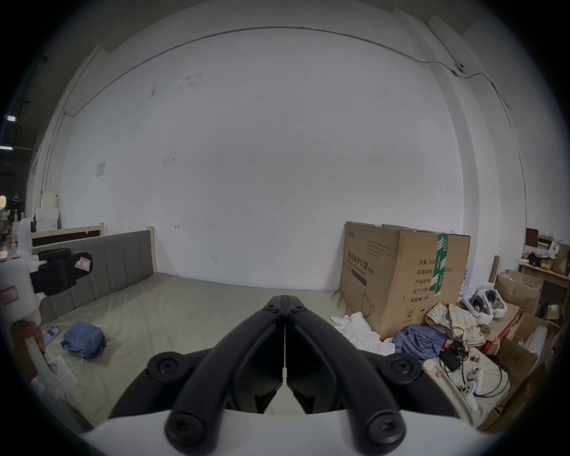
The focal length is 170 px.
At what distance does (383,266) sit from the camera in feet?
1.998

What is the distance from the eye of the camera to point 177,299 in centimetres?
80.6

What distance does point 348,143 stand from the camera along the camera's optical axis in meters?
1.076

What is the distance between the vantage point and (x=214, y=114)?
42.34 inches

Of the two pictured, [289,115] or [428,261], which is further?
[289,115]

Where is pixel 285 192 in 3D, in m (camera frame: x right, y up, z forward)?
(0.002, 0.241, 1.118)

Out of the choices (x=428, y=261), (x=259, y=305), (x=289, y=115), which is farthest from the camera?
(x=289, y=115)

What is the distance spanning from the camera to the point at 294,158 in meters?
1.097

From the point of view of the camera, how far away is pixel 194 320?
0.647 metres

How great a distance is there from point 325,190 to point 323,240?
13.62 inches

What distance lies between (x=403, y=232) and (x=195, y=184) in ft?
4.259

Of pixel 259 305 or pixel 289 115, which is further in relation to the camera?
pixel 289 115

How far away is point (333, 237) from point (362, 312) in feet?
1.808

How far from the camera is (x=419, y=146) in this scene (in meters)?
1.046

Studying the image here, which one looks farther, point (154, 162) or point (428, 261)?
point (154, 162)

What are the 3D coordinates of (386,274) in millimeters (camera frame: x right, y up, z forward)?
(405, -180, 576)

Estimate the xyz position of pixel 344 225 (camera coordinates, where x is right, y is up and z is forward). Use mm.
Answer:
(418, 24, 1129)

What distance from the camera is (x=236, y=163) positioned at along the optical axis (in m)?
1.106

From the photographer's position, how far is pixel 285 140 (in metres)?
1.088

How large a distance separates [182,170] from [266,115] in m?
0.765

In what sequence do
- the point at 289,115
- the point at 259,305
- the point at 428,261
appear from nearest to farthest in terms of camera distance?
the point at 428,261 → the point at 259,305 → the point at 289,115

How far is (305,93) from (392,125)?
752mm

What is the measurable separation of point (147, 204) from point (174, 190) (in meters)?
0.327
